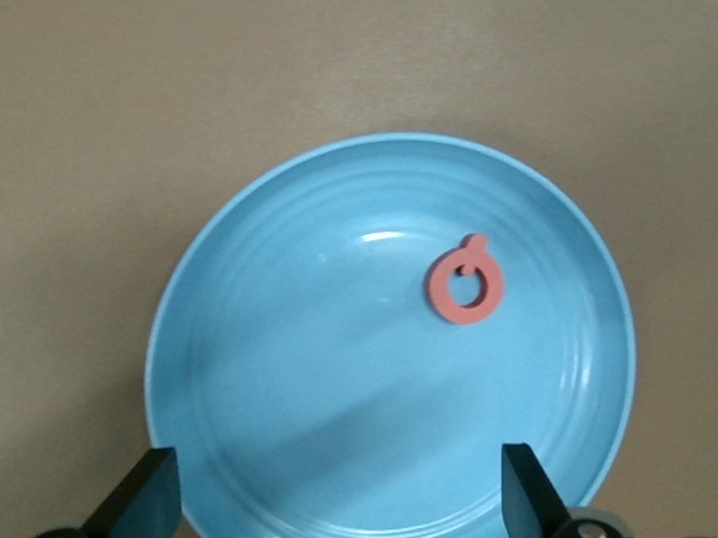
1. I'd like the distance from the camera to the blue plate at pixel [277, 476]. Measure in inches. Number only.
9.3
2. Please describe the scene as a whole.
A round blue plate rests on a plain brown surface, with a small reddish ring-shaped piece lying on it. The tips of two dark gripper fingers enter the view from the bottom edge, and soft shadows and reflections fall across the plate.
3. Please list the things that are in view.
In view are a blue plate, a reddish ring-shaped piece with a small tab, a brown surface, and two dark gripper fingers.
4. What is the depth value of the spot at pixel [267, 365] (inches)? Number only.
9.1
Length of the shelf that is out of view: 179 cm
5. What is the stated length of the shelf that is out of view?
179 cm
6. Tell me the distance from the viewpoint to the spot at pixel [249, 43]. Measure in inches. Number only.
8.7
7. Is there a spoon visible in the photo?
No, there is no spoon visible in the photo.
